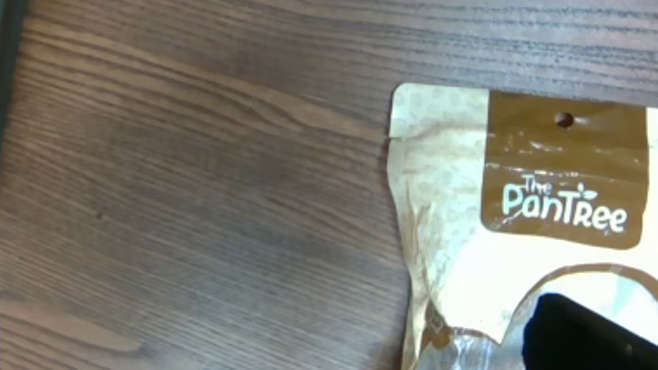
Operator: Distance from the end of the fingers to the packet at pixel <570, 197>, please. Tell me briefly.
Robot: roughly 205 mm
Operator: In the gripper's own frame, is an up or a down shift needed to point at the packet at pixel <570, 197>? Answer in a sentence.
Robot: Shift down.
